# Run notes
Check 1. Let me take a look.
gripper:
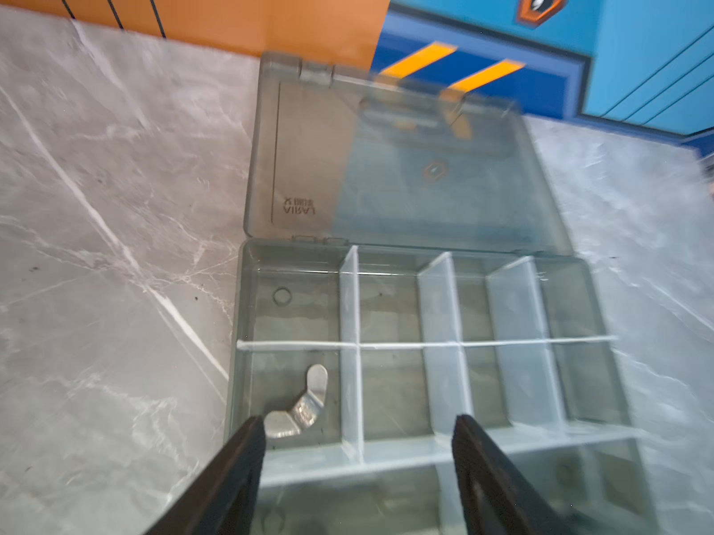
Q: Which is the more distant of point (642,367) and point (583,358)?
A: point (642,367)
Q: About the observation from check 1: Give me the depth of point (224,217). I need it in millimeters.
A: about 251 millimetres
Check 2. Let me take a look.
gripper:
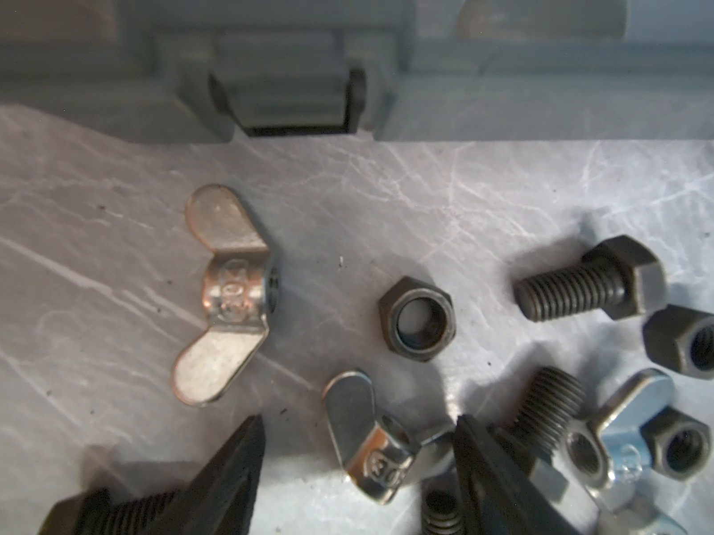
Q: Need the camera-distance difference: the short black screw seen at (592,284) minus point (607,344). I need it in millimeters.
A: about -20 millimetres
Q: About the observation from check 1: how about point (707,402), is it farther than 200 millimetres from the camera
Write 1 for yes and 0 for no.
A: 1
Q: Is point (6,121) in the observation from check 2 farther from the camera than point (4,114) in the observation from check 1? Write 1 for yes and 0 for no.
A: 0
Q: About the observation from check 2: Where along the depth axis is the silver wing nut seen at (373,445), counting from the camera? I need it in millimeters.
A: about 90 millimetres
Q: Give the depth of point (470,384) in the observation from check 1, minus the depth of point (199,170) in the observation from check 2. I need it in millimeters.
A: 171 millimetres
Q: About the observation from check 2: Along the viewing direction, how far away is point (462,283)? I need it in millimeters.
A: about 99 millimetres
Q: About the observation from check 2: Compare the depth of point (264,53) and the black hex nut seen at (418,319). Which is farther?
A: the black hex nut seen at (418,319)
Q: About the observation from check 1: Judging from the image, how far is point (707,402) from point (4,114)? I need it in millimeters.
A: about 702 millimetres
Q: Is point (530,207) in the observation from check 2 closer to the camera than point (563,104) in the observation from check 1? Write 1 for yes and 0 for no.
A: 1
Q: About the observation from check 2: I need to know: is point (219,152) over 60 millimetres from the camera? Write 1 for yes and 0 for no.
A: 1
